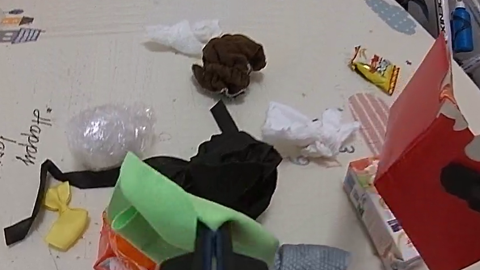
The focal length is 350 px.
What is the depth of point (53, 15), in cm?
52.3
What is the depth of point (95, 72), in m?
0.439
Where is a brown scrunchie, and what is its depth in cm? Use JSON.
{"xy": [232, 65], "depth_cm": 40.3}
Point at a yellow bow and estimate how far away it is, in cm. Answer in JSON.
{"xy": [67, 221], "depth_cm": 29.5}
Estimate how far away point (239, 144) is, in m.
0.310
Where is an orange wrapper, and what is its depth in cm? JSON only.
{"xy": [121, 264], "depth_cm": 23.5}
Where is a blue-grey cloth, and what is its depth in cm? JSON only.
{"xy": [311, 266], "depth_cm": 26.0}
